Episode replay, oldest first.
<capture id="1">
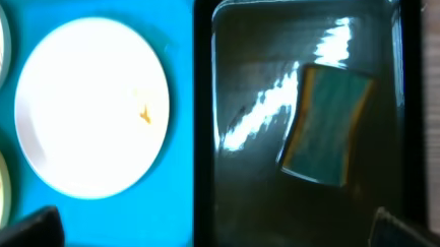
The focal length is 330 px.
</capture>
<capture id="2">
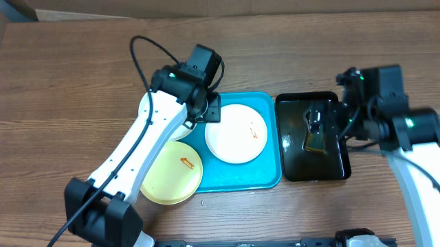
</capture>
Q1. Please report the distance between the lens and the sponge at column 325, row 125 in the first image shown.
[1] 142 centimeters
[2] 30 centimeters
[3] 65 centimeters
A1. 2

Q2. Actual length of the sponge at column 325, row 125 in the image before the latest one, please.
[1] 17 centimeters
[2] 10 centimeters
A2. 2

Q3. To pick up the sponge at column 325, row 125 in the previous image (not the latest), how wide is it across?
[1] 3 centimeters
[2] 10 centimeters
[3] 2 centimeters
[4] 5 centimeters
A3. 4

